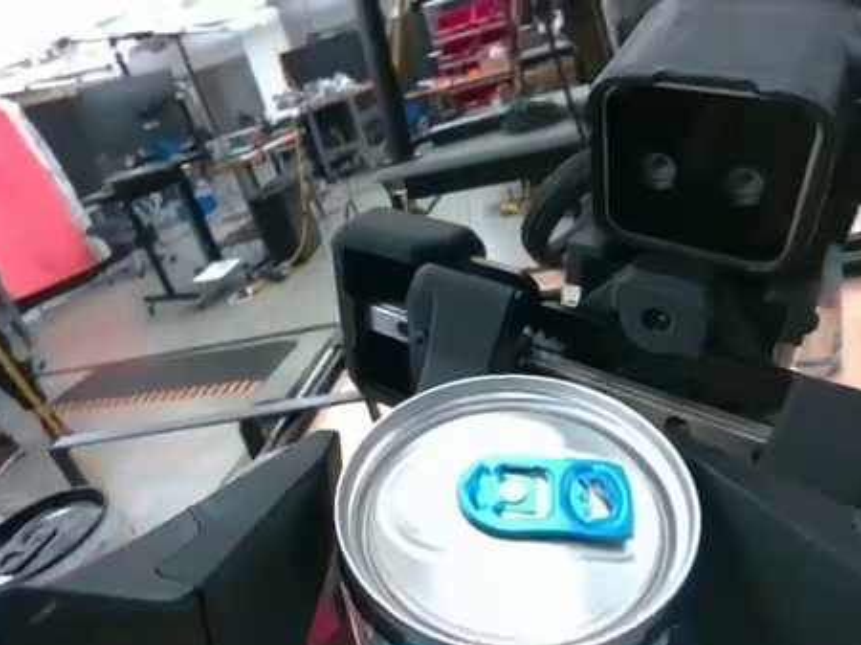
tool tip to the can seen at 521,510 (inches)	0.9
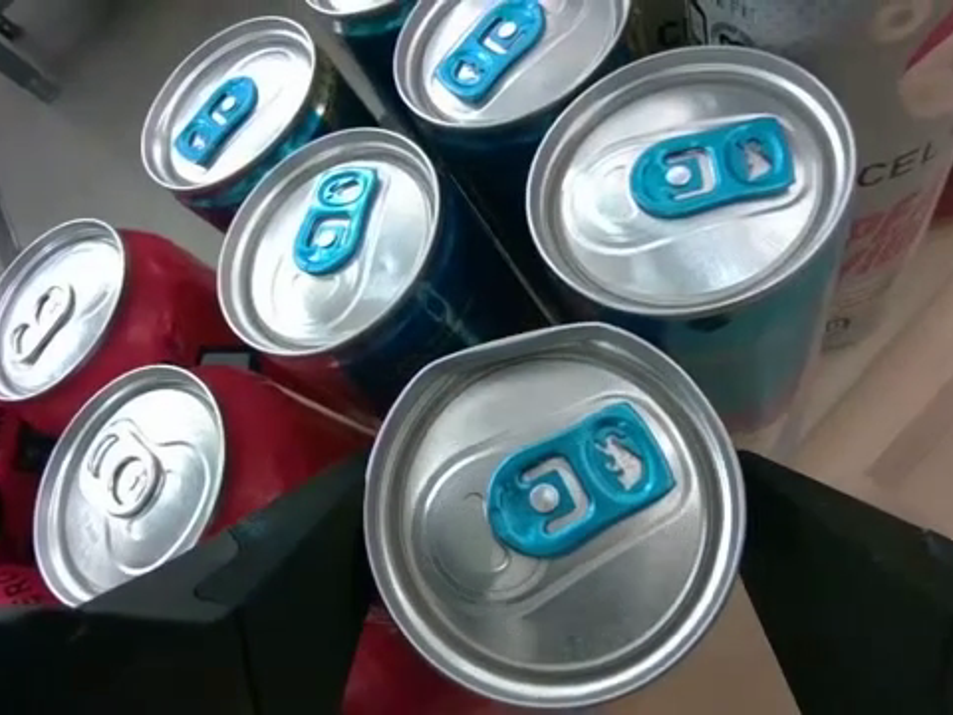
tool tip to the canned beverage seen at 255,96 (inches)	4.5
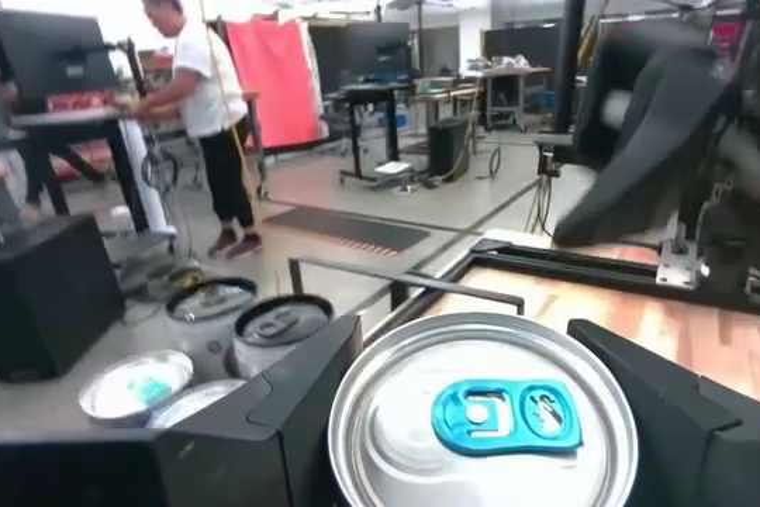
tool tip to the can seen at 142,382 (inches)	8.2
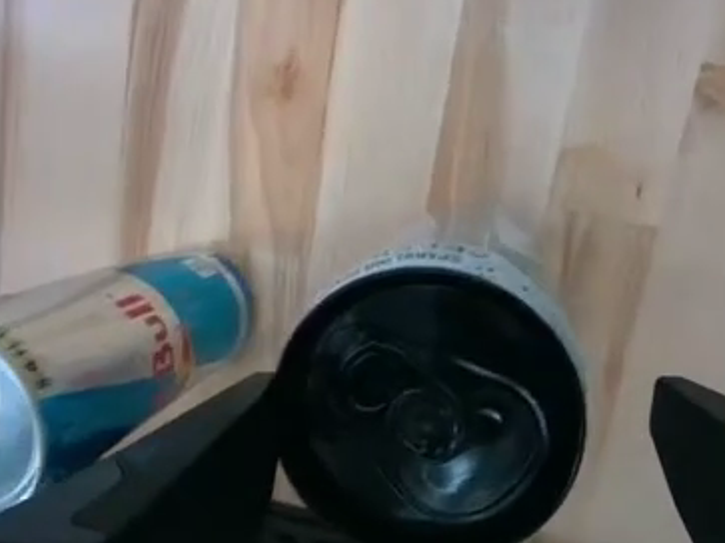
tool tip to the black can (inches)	0.3
